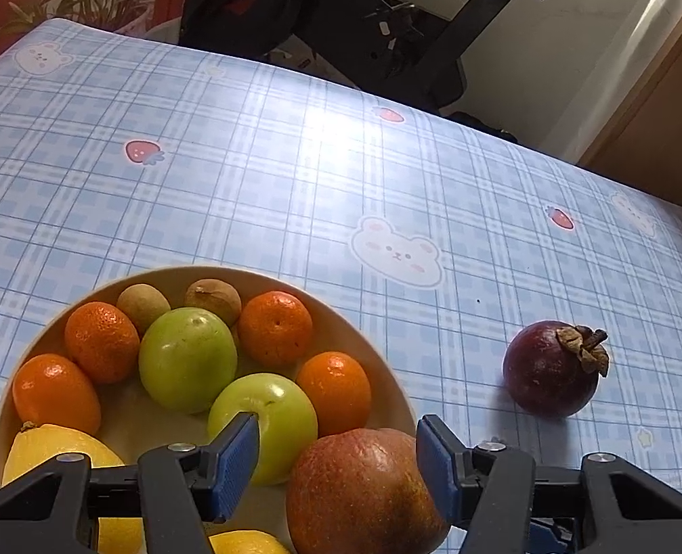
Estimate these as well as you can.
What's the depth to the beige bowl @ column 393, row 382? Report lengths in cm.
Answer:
around 24.0 cm
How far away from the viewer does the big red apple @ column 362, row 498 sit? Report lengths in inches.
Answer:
around 5.6 in
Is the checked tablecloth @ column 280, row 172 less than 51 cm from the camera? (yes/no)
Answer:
yes
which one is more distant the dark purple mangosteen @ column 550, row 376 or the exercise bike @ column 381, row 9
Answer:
the exercise bike
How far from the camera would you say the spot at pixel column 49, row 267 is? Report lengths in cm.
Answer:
around 25.0 cm
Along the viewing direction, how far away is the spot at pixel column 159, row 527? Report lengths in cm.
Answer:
around 6.8 cm
